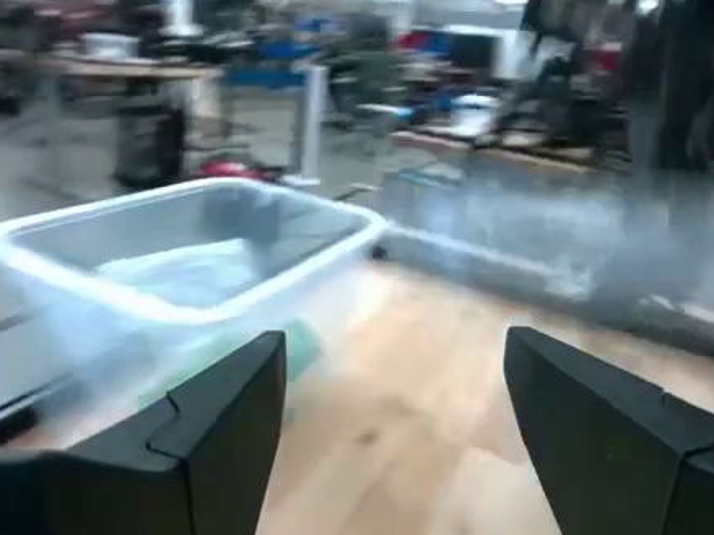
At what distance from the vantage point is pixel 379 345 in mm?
545

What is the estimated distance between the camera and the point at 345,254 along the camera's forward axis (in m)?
0.378

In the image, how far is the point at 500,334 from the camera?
0.600m

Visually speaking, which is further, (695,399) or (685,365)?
(685,365)

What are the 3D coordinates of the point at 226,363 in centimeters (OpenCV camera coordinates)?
(-2.1, 1.6, 8.5)

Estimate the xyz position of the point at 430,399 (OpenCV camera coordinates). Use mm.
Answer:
(65, 116, 467)

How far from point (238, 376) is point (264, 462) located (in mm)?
17

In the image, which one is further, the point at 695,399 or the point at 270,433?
the point at 695,399

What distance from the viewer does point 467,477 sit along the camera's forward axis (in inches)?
15.15

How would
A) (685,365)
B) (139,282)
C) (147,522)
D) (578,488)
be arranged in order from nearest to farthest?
(147,522), (578,488), (139,282), (685,365)

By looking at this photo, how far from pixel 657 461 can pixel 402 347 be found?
0.487m

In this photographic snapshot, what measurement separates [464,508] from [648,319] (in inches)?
16.60

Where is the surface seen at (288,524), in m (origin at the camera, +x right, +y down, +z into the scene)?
(-0.043, 0.160, 0.329)

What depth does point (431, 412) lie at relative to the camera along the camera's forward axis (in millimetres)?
452

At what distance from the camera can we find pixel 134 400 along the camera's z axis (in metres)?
0.359

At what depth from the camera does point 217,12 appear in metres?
3.636

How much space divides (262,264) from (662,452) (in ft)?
1.457

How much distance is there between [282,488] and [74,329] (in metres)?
0.169

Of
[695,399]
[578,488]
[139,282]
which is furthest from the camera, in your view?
[695,399]

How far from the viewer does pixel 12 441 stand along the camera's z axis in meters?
0.358

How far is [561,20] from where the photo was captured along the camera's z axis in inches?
9.84

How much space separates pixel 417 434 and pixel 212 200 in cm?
27.0

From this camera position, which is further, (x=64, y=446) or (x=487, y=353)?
(x=487, y=353)
